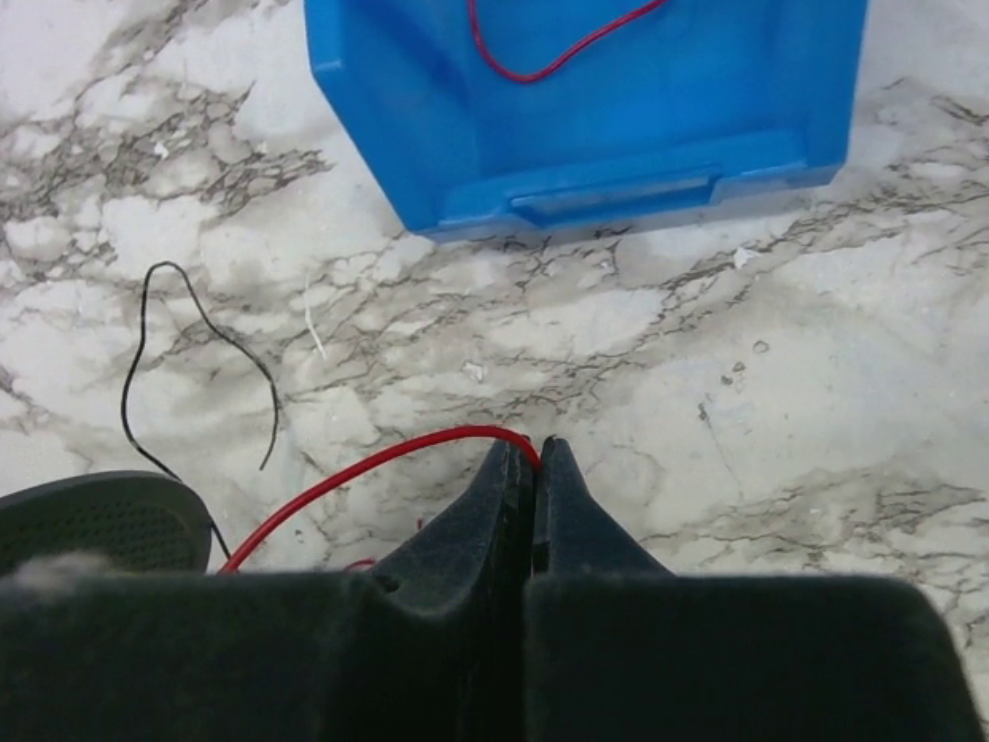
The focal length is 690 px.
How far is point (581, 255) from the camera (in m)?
0.29
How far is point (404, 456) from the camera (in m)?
0.31
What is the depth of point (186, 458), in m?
0.33
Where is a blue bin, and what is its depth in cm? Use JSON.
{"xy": [692, 115], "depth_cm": 28.0}
